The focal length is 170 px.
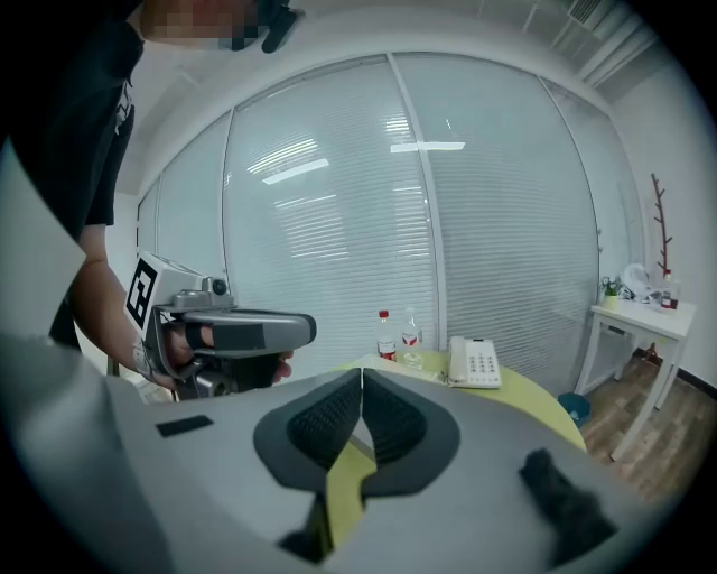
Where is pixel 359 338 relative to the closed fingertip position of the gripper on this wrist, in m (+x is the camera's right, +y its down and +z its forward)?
(0.001, 0.197, 0.680)

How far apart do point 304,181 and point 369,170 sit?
0.31 meters

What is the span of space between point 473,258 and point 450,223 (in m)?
0.18

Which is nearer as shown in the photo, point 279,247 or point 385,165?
point 385,165

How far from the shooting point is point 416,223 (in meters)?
0.67

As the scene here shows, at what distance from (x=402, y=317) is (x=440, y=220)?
451mm

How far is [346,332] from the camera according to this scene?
79.3 centimetres

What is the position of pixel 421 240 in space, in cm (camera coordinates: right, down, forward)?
(25.7, -18.9, 67.2)

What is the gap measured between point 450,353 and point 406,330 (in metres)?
0.18

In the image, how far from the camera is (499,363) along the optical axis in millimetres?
670

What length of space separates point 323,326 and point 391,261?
17.71 inches

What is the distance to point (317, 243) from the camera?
29.60 inches

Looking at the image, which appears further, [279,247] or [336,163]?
[279,247]

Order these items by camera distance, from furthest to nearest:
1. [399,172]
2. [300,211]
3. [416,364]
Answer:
[300,211]
[399,172]
[416,364]

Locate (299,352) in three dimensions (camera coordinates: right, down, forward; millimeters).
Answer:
(-327, 360, 847)

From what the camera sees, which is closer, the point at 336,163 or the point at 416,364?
the point at 416,364

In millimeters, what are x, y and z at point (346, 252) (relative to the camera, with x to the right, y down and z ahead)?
(-60, -146, 737)

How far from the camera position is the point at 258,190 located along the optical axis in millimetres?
758

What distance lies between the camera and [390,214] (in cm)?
68.0

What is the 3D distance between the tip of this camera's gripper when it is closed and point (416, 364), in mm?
551

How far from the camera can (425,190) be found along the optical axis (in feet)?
2.08

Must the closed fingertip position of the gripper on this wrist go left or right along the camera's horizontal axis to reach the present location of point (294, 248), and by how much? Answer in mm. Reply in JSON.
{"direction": "left", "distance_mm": 312}

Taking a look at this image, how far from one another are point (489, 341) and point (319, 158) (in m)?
1.07

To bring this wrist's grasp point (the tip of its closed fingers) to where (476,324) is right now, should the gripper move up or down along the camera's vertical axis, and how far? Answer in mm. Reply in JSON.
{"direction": "down", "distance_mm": 123}

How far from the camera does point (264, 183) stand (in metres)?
0.75

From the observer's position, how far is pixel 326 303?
0.79 m

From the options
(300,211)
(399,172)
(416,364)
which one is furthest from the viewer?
(300,211)
